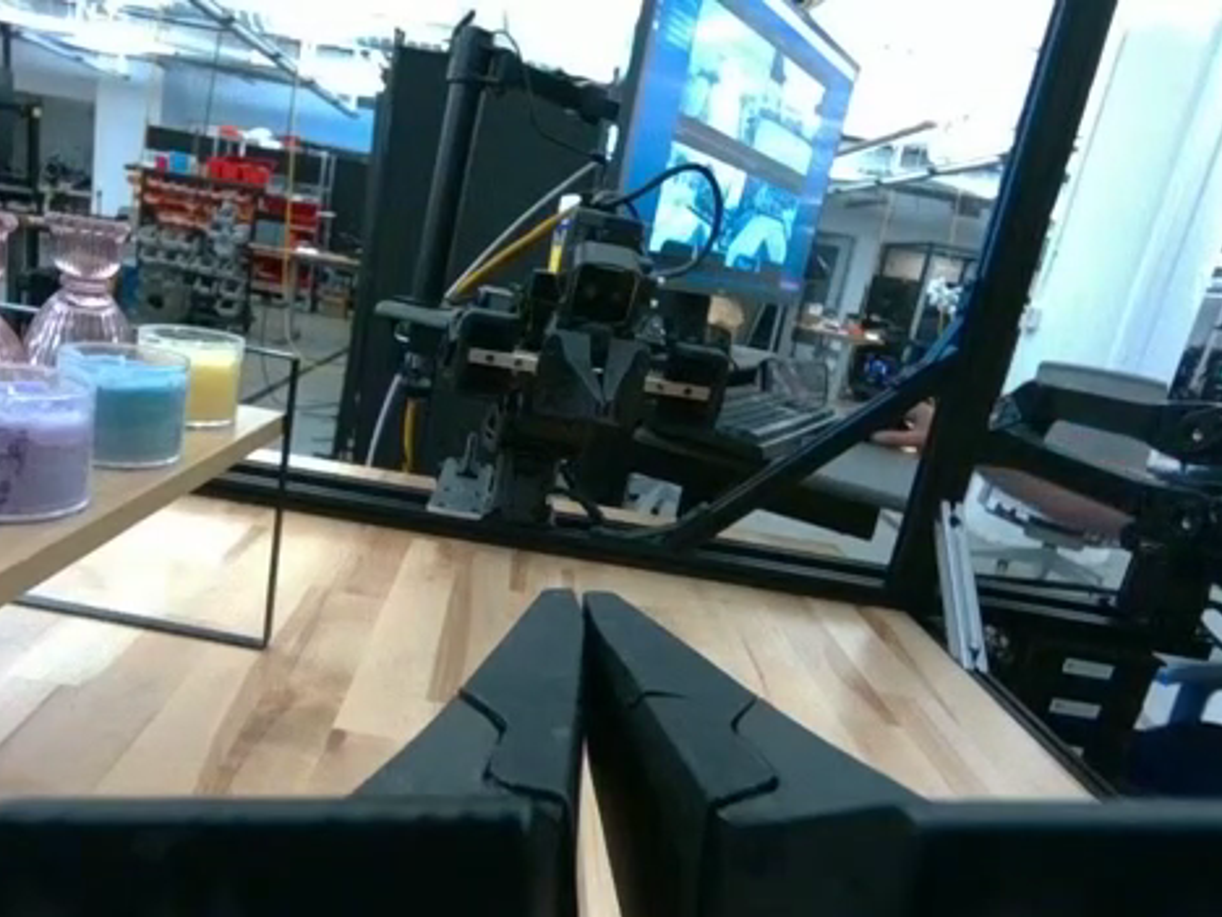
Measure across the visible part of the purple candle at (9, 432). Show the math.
Actual span ≈ 5.4 cm
Edge pixels: (9, 364), (9, 521)
Span in the image = 521 - 364 = 157 px
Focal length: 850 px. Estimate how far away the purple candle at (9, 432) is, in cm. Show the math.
Distance from the camera = focal length × actual span / span in the image = 850 × 5.4 / 157 = 29.2 cm
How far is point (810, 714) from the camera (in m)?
0.546
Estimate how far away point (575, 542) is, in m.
0.741
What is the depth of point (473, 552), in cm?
70.4
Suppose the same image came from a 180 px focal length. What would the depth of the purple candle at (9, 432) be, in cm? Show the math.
Distance from the camera = focal length × actual span / span in the image = 180 × 5.4 / 157 = 6.2 cm
